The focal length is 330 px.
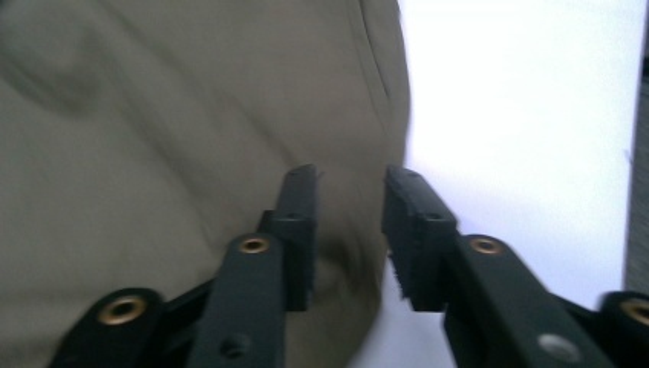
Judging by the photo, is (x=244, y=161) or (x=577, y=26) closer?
(x=244, y=161)

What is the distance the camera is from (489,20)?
19.7 centimetres

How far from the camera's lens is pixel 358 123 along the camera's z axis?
158 mm

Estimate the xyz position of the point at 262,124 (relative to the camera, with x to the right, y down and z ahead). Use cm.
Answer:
(-2.9, -2.8, 15.8)

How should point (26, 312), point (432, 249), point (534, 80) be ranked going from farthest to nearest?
point (534, 80), point (26, 312), point (432, 249)

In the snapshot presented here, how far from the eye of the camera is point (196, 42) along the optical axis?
0.551 feet

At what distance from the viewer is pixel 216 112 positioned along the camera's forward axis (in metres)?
0.159

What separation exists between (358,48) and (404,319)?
13.0 centimetres

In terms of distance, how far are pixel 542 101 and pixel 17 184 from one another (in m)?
0.247

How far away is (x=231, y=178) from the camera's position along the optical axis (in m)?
0.144

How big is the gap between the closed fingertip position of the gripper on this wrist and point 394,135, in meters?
0.056

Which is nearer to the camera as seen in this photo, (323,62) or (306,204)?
(306,204)

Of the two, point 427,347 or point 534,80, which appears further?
point 534,80

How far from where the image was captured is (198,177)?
0.143 m

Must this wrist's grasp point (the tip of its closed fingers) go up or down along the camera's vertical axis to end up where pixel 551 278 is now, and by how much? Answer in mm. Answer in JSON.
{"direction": "down", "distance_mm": 31}

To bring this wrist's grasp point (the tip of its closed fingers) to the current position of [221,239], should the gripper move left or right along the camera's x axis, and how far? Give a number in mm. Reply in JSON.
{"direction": "left", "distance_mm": 49}

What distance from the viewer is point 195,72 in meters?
0.164

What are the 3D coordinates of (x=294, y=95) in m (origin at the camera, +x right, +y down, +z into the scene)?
(-0.014, -0.043, 0.164)

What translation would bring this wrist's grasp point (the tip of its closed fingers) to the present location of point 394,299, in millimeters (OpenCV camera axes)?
(17, 35, 8)

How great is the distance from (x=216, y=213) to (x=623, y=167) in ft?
0.596

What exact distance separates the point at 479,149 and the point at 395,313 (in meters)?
0.089

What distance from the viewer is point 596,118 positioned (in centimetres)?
16.3

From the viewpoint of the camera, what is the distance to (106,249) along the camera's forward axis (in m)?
0.127

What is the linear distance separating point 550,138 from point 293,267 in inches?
5.81

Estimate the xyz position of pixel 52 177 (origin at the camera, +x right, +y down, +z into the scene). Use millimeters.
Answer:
(-116, -3, 141)

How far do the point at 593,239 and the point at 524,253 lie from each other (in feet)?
0.097

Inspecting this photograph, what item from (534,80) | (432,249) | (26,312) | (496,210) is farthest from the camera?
(534,80)
